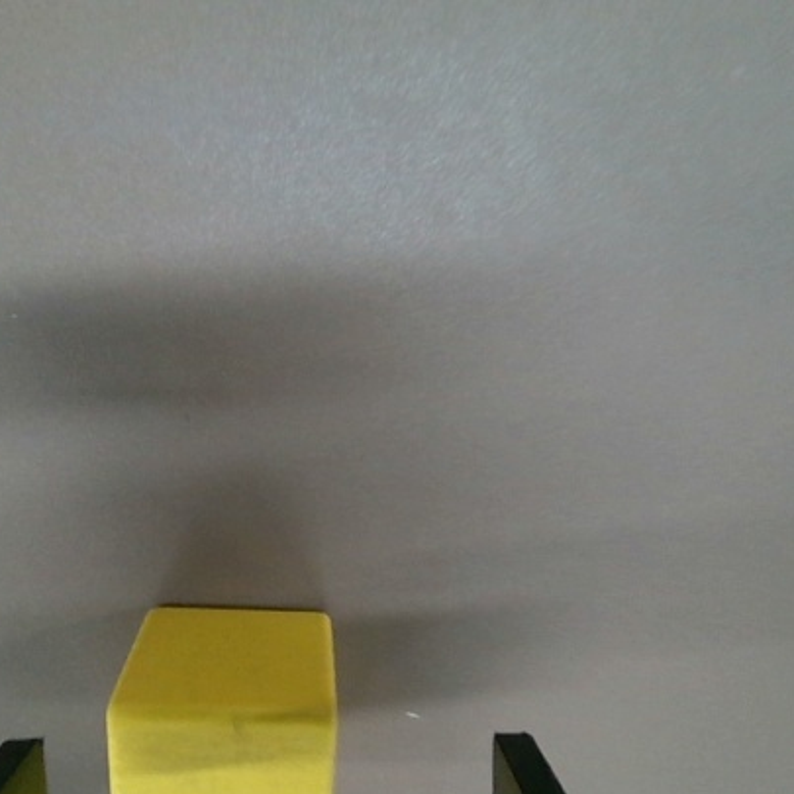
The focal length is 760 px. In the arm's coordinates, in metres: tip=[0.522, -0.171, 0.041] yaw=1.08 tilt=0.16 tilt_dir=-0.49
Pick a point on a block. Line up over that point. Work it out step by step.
Block: at (222, 714)
Where the gripper would land: (270, 749)
Offset right in the image ~ -0.011 m
Offset up in the image ~ 0.009 m
Image right, in the arm's axes = (cos(yaw), sin(yaw)) = (cos(1.08), sin(1.08)) = (0.471, 0.882)
Image up, in the arm's axes = (-sin(yaw), cos(yaw)) = (-0.882, 0.471)
Move = offset right * image right + offset up * image up = -0.011 * (0.471, 0.882) + 0.009 * (-0.882, 0.471) = (-0.013, -0.005) m
New position = tip + move = (0.522, -0.171) + (-0.013, -0.005) = (0.509, -0.176) m
Length of the move = sqrt((-0.013)**2 + (-0.005)**2) = 0.014 m
Lined up before the move (within 0.02 m)? 0.014 < 0.02, so yes
